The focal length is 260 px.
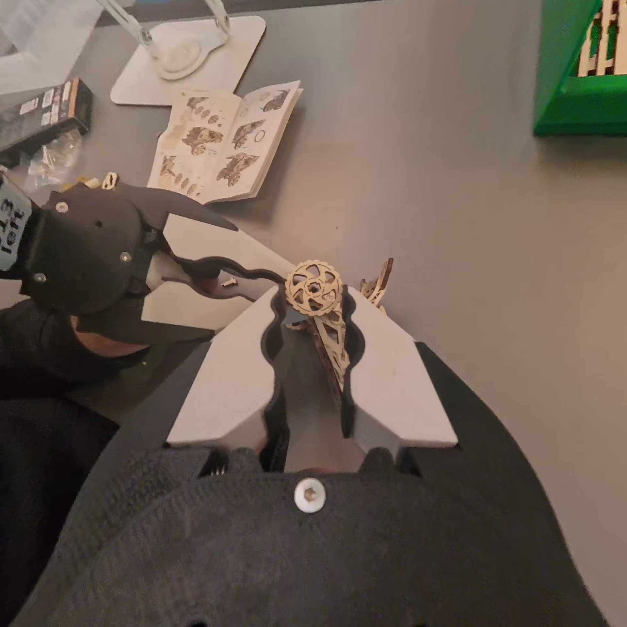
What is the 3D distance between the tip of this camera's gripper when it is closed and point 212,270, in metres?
0.08

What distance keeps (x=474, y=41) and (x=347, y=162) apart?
0.632 ft

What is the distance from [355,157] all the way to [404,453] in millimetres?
294

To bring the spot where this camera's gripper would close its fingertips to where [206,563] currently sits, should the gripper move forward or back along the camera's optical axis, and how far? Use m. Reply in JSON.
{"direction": "back", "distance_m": 0.111}

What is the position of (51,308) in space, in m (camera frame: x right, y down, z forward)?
(-0.141, -0.003, 0.141)

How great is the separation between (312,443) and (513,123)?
0.34 m

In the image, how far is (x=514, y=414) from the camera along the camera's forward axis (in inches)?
7.29

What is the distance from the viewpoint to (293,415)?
21.9 centimetres

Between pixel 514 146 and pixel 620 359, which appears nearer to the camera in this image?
pixel 620 359

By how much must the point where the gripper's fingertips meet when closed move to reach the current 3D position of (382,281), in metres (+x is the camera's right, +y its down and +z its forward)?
(0.048, -0.008, 0.033)

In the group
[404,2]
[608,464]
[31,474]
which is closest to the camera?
[608,464]

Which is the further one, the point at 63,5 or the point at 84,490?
the point at 63,5

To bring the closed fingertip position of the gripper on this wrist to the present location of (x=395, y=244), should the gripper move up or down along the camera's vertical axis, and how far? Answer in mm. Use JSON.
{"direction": "up", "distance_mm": 48}

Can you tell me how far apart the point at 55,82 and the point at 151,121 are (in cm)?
25.8

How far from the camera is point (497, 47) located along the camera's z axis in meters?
0.28

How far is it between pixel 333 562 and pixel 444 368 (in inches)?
2.38

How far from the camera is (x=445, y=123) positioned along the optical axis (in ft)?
0.87

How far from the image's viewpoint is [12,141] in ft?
1.28

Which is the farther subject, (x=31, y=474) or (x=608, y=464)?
(x=31, y=474)

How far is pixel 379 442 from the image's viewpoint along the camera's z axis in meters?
0.07

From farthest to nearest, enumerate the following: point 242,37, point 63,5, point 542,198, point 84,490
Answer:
point 63,5
point 242,37
point 542,198
point 84,490

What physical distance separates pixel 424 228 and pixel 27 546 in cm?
37.0

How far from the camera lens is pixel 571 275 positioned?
201 millimetres

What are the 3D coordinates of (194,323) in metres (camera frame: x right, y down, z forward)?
(-0.069, 0.006, 0.152)

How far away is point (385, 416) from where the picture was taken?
6.8 centimetres

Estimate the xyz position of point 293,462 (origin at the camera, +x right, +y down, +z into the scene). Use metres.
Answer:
(-0.016, 0.118, 0.208)

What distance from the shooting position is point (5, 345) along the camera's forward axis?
0.22 meters
